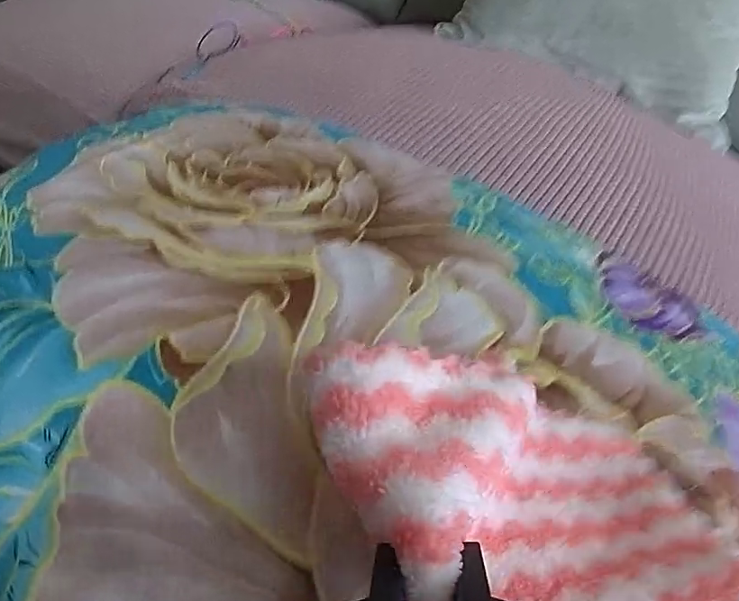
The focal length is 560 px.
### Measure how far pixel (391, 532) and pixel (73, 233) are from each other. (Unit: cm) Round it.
approximately 20 cm

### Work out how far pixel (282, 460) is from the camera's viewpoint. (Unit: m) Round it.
approximately 0.16 m

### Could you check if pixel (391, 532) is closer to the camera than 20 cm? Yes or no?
yes

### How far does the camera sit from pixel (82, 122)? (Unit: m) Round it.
approximately 0.54 m

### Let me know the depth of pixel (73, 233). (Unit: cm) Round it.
approximately 23 cm

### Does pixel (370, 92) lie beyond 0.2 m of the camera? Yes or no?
yes

